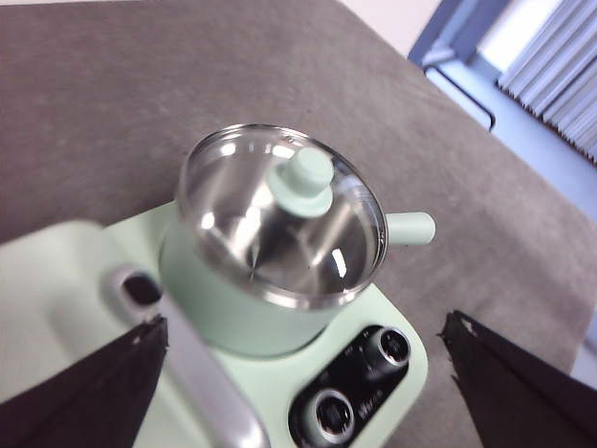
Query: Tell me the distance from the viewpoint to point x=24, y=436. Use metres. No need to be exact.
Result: ~0.07 m.
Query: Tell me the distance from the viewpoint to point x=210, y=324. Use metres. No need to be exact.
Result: ~0.30 m.
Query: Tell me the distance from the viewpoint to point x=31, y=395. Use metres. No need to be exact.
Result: ~0.08 m.
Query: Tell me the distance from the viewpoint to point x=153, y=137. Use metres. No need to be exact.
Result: ~0.50 m.
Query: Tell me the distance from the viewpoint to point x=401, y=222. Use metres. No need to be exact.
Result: ~0.39 m.
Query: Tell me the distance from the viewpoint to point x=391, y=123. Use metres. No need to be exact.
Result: ~0.73 m.
